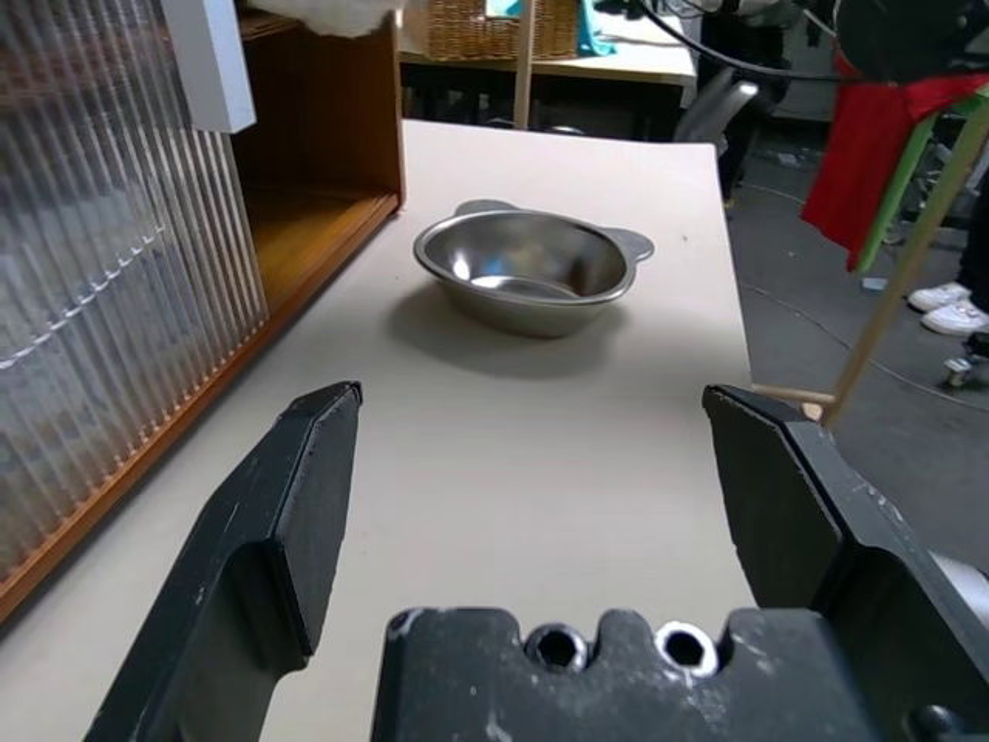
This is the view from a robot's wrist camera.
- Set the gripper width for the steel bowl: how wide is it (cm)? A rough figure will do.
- 14 cm
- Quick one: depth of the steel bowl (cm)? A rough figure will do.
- 43 cm
